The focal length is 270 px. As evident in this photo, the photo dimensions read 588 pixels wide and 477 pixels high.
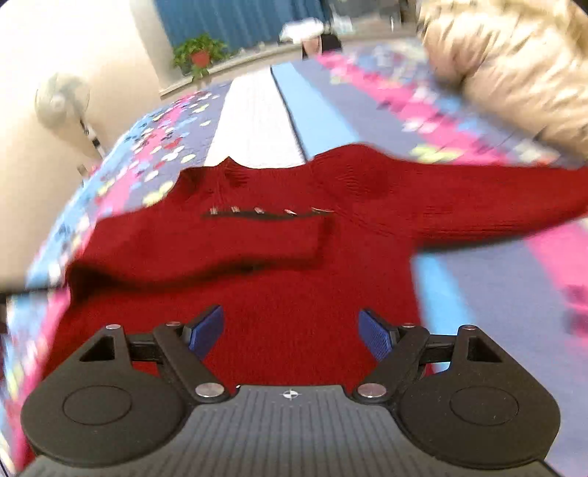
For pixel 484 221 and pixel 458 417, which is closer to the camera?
pixel 458 417

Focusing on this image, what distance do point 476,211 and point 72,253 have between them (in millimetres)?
709

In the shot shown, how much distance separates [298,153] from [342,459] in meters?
0.452

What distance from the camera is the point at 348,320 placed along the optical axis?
20.8 cm

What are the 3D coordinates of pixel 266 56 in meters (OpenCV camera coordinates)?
(-0.159, -1.238, 1.485)

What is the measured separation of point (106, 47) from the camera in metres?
1.148

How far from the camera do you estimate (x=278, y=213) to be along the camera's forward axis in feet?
1.017

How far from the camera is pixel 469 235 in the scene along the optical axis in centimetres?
23.1

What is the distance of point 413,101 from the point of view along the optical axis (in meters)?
0.523

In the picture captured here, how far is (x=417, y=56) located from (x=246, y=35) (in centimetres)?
162.2

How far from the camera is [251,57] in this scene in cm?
147.5

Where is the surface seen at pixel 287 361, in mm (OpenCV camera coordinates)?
(-3, 90, 201)

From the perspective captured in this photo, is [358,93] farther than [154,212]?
Yes

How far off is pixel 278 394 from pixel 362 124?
515 millimetres

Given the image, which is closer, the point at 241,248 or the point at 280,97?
the point at 241,248

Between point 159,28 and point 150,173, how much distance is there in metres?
1.952

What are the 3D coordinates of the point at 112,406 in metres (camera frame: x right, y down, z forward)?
(-0.040, 0.036, 0.044)

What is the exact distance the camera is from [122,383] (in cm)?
5.2

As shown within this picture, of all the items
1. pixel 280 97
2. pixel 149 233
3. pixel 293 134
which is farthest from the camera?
pixel 280 97

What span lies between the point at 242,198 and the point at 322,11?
7.458 feet

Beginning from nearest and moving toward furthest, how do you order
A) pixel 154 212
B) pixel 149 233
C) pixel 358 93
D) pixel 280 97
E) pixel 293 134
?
1. pixel 149 233
2. pixel 154 212
3. pixel 293 134
4. pixel 358 93
5. pixel 280 97

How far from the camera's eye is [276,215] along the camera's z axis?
30.7 cm

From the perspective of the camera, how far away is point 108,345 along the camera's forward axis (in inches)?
2.92
